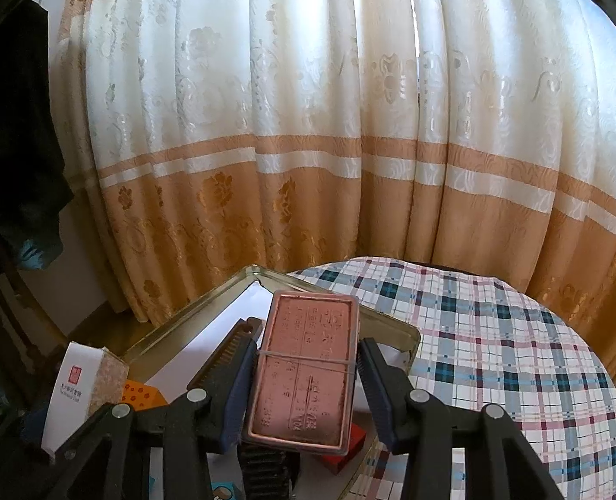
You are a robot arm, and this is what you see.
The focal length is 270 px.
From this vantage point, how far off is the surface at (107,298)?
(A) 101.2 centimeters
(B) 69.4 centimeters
(A) 101.2 centimeters
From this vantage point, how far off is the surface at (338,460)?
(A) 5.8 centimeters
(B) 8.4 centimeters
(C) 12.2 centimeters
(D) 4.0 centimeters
(C) 12.2 centimeters
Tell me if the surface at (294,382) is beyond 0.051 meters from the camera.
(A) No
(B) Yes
(B) Yes
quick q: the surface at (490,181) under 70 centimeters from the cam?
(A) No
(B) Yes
(B) Yes
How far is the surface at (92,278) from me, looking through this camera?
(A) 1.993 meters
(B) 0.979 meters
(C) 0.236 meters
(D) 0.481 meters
(B) 0.979 meters
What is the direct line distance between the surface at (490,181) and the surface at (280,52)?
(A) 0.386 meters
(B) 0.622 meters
(A) 0.386 meters
